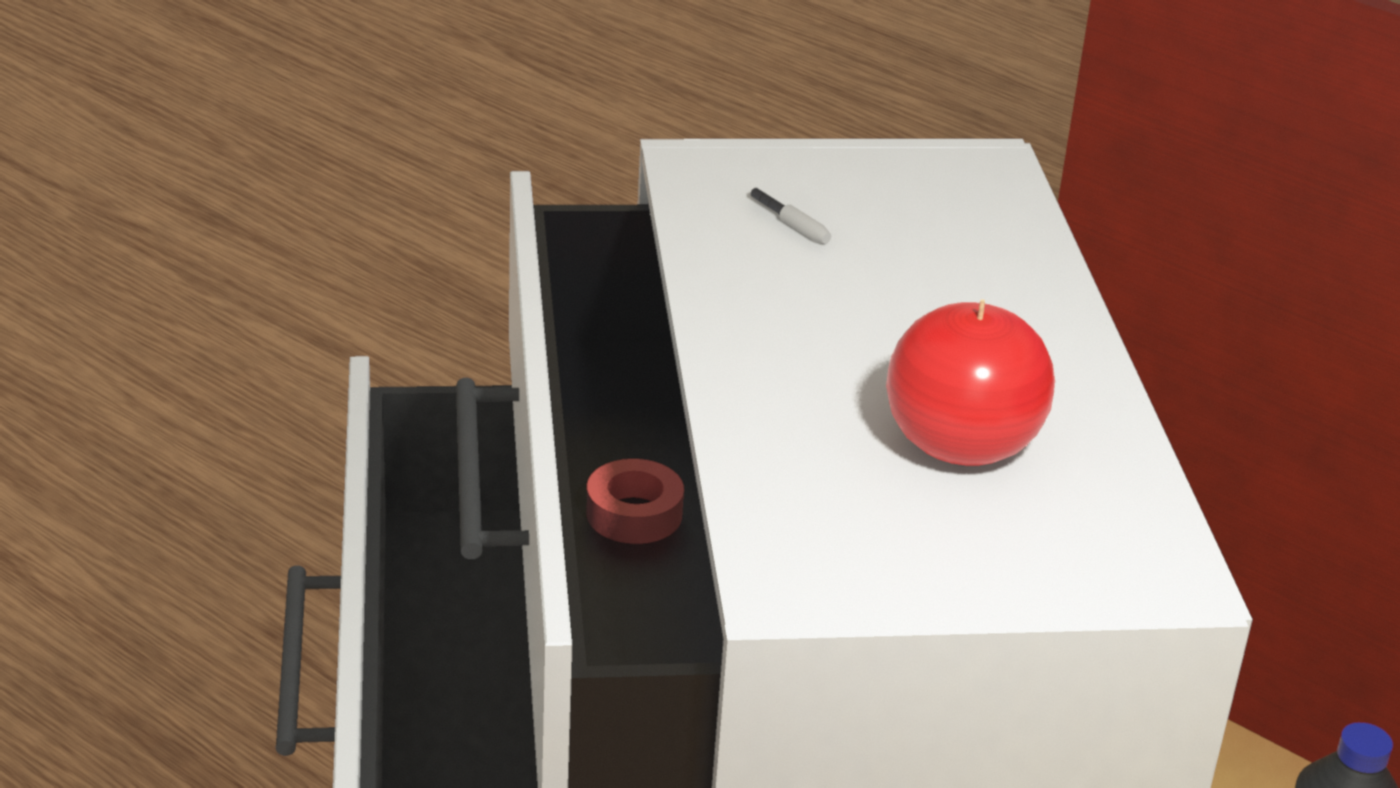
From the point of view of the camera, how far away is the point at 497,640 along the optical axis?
1.42m

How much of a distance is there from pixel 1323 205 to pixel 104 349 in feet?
6.56

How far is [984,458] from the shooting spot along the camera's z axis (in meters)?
1.12

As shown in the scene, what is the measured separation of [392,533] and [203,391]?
5.851 ft

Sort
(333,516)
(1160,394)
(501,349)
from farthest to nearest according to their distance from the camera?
(501,349), (333,516), (1160,394)

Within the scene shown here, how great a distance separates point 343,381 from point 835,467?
7.187 ft

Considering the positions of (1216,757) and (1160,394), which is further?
(1160,394)

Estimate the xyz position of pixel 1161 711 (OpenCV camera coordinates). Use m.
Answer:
(0.217, 0.149, 1.074)

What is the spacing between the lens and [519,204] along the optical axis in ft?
4.46

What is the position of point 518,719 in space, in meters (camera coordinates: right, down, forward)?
(-0.108, 0.193, 1.358)

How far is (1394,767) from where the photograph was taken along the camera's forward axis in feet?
6.54

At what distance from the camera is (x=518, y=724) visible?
1.35 meters

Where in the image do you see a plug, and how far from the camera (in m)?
(794, 217), 1.321 m

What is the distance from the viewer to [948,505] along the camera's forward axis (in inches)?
43.86

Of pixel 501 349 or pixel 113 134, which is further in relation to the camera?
pixel 113 134

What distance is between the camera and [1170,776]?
109.9 cm

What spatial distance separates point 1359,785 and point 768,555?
0.50 meters

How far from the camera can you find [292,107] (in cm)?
392.5
